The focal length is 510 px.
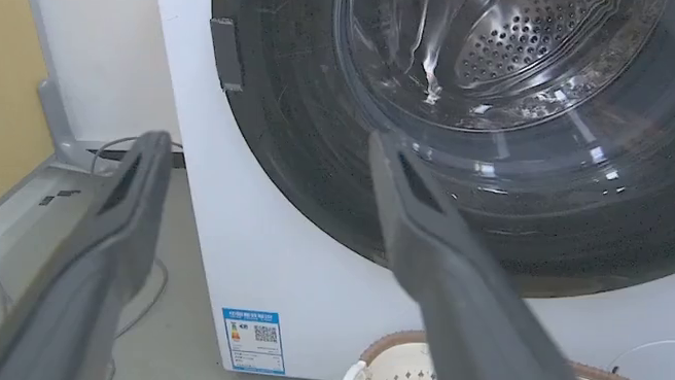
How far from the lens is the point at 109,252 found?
0.262 feet

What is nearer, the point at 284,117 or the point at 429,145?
the point at 284,117

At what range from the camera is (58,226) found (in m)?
1.001

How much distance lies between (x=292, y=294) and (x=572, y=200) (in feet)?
0.993

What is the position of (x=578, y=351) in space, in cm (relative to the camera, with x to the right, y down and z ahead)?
(25.3, 16.9, 58.9)

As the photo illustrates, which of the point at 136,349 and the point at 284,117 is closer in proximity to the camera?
the point at 284,117

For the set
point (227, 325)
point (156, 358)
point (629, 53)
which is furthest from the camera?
point (156, 358)

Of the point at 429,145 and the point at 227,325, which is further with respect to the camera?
the point at 227,325

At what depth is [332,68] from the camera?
44.0 cm

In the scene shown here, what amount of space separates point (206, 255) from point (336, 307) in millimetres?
157

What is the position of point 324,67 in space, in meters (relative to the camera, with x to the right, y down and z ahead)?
(-0.011, -0.107, 0.433)

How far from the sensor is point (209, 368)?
729mm

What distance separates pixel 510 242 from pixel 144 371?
53.2cm

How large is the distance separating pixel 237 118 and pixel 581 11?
0.313 meters

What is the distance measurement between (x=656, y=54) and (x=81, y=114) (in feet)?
3.631

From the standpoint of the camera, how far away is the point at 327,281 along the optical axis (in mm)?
572

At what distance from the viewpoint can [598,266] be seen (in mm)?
478

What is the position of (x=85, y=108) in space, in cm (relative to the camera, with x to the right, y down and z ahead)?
(-58.8, -18.5, 111.2)

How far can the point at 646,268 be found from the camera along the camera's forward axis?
1.545ft

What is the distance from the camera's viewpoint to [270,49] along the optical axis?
1.310ft

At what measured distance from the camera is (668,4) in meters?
0.428

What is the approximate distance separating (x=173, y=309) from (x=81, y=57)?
0.609 meters

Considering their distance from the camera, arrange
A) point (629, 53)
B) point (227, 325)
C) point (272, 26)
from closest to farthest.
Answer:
point (272, 26)
point (629, 53)
point (227, 325)
